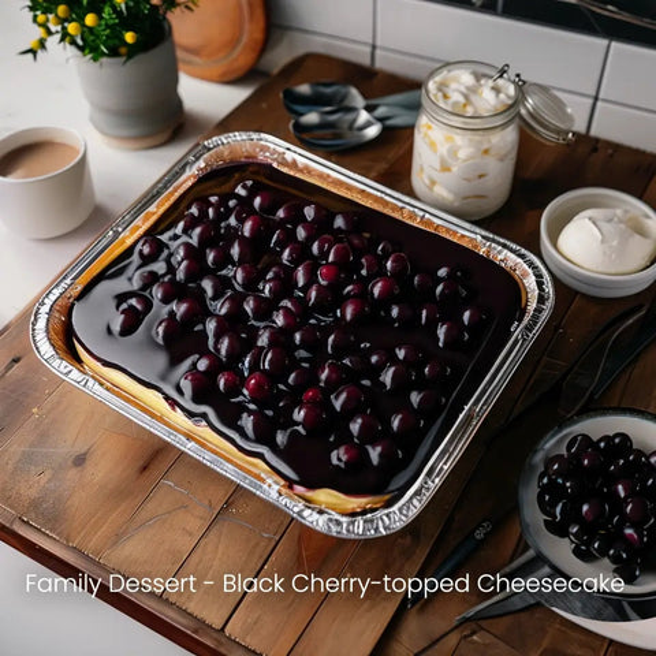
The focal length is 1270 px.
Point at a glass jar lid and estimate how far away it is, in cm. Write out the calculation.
Pixel: (544, 112)
Endpoints: (515, 77), (570, 142)
Span in pixels = √((570 - 515)² + (142 - 77)²) = 85 px
True span ≈ 7.3 cm
Depth = focal length × true span / span in pixels = 1270 × 7.3 / 85 = 109.1 cm
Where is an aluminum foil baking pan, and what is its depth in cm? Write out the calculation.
Pixel: (362, 194)
Endpoints: (71, 268), (514, 366)
Span in pixels = √((514 - 71)² + (366 - 268)²) = 454 px
True span ≈ 35.9 cm
Depth = focal length × true span / span in pixels = 1270 × 35.9 / 454 = 100.4 cm
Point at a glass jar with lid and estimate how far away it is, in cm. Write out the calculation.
Pixel: (477, 135)
Endpoints: (427, 202), (520, 78)
Span in pixels = √((520 - 427)² + (202 - 78)²) = 155 px
True span ≈ 13.1 cm
Depth = focal length × true span / span in pixels = 1270 × 13.1 / 155 = 107.3 cm
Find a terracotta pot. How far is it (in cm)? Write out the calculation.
Pixel: (134, 96)
Endpoints: (82, 88), (181, 103)
Span in pixels = √((181 - 82)² + (103 - 88)²) = 100 px
True span ≈ 9.5 cm
Depth = focal length × true span / span in pixels = 1270 × 9.5 / 100 = 120.7 cm
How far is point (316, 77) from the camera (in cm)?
127.1
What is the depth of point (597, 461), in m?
0.883
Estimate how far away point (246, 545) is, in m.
0.926
